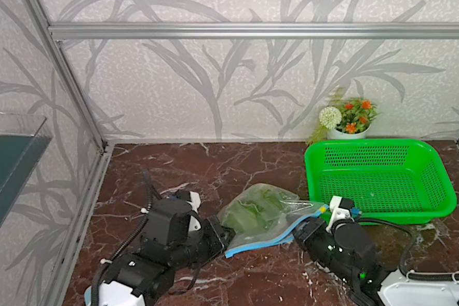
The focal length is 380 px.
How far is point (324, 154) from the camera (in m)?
1.114
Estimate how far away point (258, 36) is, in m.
0.998
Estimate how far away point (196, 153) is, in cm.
121.6
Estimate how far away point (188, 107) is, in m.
1.170
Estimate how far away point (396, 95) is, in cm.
114.8
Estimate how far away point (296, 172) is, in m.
1.158
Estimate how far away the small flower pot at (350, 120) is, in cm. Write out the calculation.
Physical size: about 11.8 cm
Endpoints: (344, 101), (356, 140)
Apparent size = sqrt((356 - 344)^2 + (140 - 101)^2) = 41 px
Depth = focal length * physical size / apparent size = 380 * 11.8 / 41 = 109.4 cm
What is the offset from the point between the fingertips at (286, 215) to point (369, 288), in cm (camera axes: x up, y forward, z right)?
-10.9, -18.3, 13.6
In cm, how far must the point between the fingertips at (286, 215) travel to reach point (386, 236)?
31.4
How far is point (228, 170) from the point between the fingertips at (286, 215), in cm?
36.3
